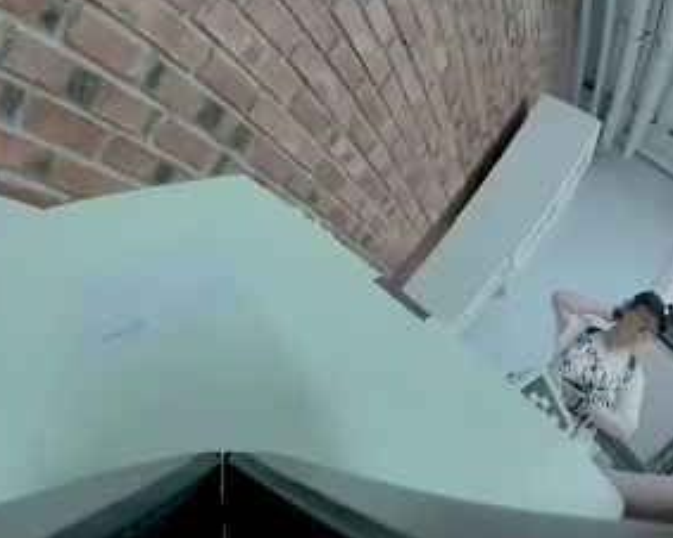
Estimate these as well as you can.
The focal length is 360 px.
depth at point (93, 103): 363 millimetres
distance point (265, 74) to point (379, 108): 345 millimetres
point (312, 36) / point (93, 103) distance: 380 millimetres
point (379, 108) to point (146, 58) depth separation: 425 millimetres
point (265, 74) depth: 540 millimetres
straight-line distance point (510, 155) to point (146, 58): 1402 millimetres
